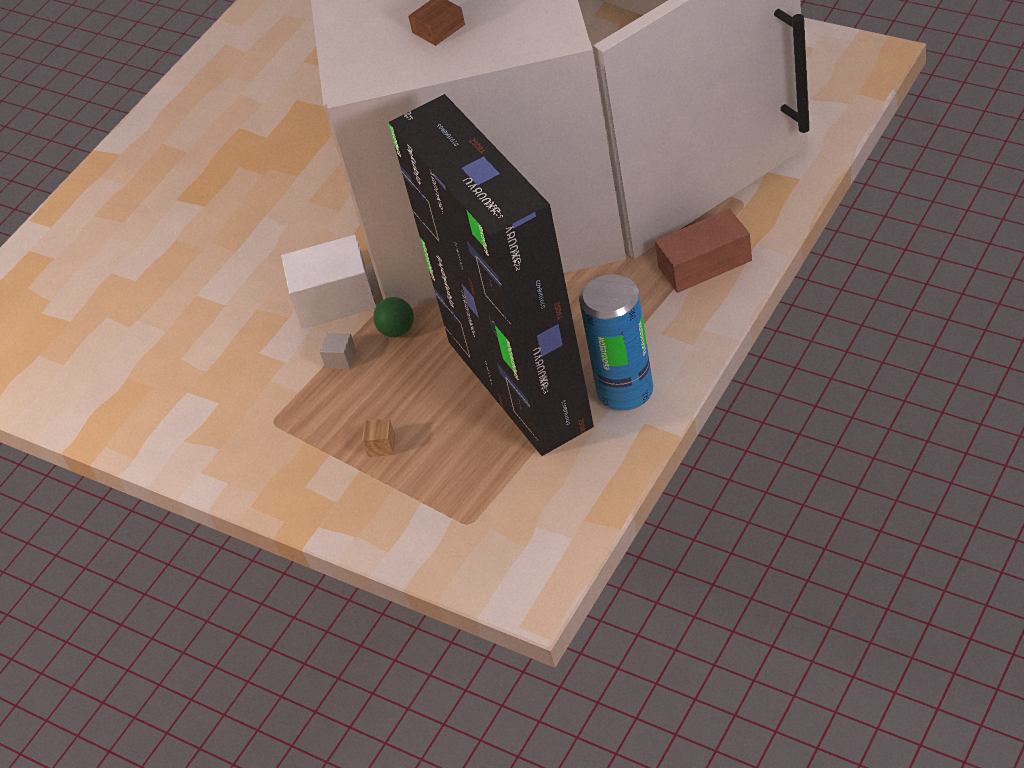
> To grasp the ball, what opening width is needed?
approx. 0.04 m
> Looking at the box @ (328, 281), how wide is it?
approx. 0.08 m
